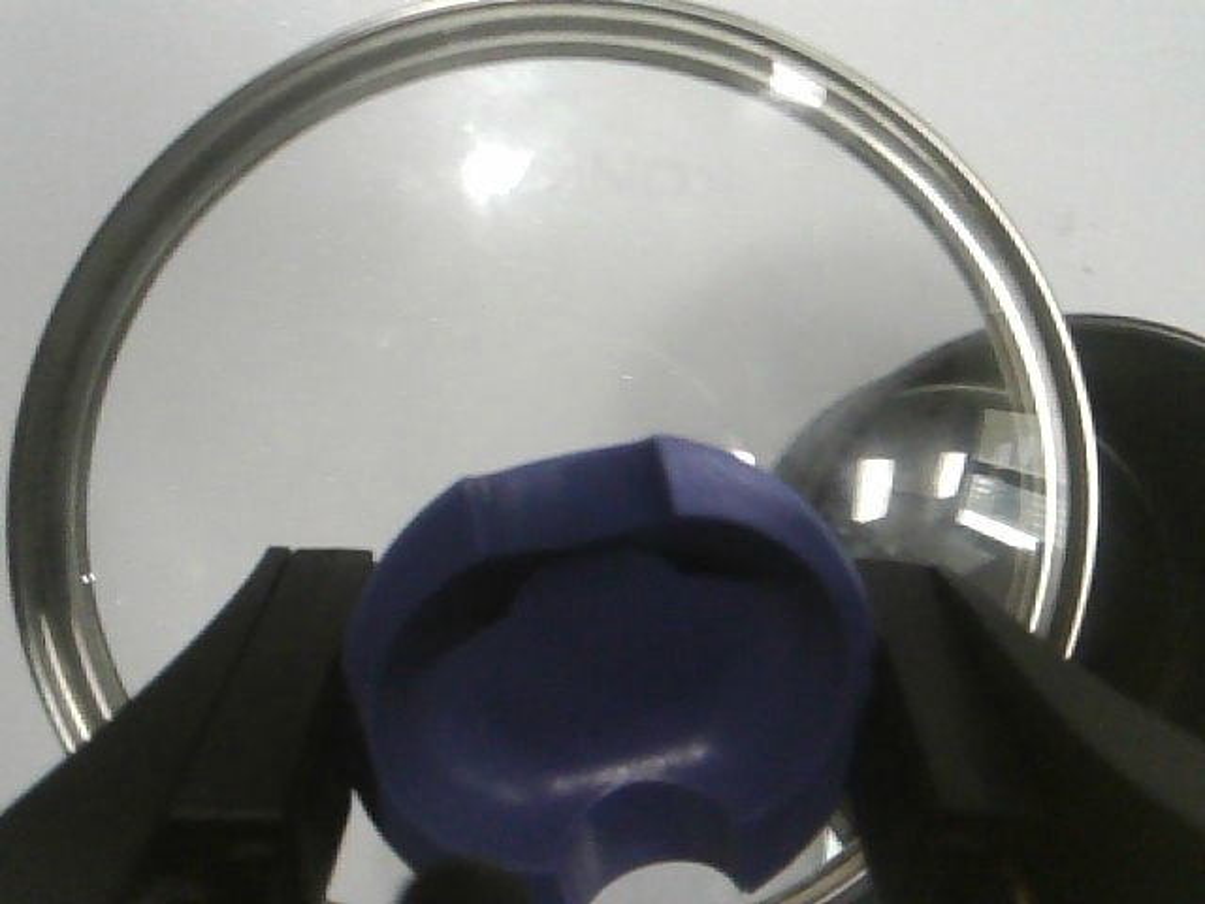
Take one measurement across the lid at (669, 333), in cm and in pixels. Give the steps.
Actual size ≈ 17.4 cm
Edge pixels: (26, 396), (1048, 296)
Size in pixels = √((1048 - 26)² + (396 - 296)²) = 1027 px
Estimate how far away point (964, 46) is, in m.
0.328
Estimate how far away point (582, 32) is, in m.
0.156
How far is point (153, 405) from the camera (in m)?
0.322
